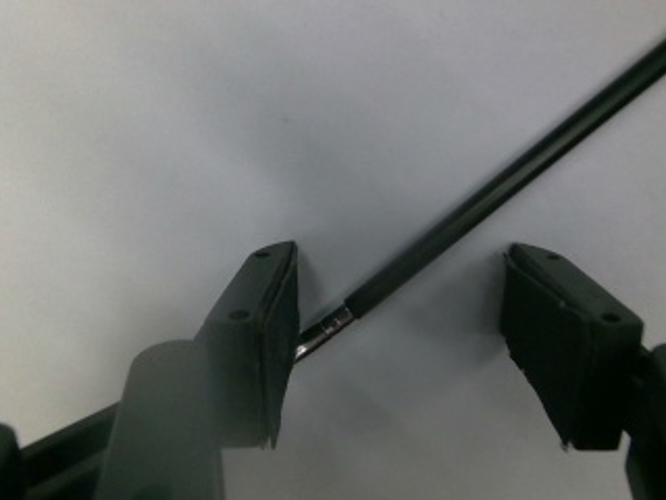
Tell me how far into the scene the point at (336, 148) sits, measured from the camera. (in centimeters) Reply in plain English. It's 9.8 cm away.
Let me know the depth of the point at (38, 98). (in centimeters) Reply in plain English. Maybe 10.1 cm.
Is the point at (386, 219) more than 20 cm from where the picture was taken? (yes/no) No.
